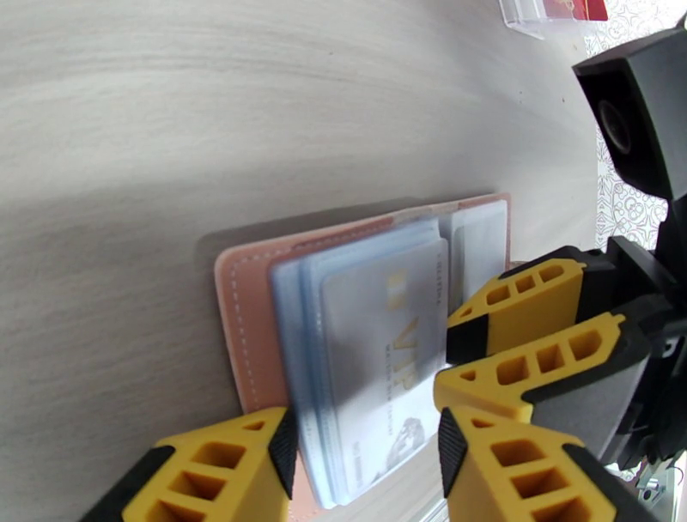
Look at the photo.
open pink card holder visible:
true
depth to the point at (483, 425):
7.7 cm
